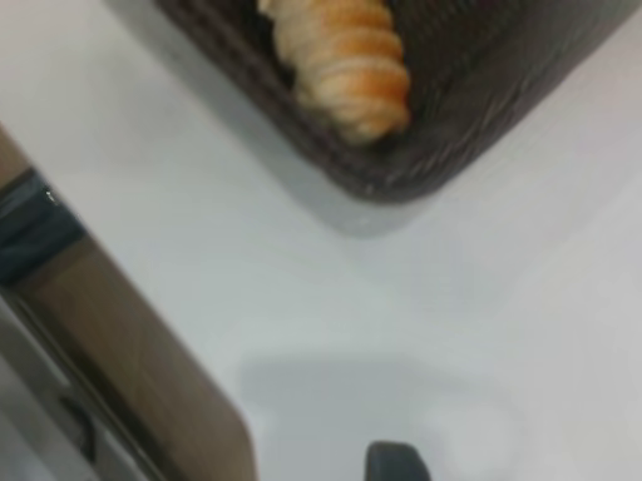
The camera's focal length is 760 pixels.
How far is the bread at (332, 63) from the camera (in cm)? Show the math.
Real size ~ 5.6 cm
Opposite edges: (295, 79), (399, 37)
Size in pixels = sqrt((399 - 295)**2 + (79 - 37)**2) = 112 px
Distance = focal length * real size / size in pixels = 760 * 5.6 / 112 = 38.0 cm
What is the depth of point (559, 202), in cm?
41.9
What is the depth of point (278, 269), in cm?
42.3
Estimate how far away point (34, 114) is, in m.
0.434
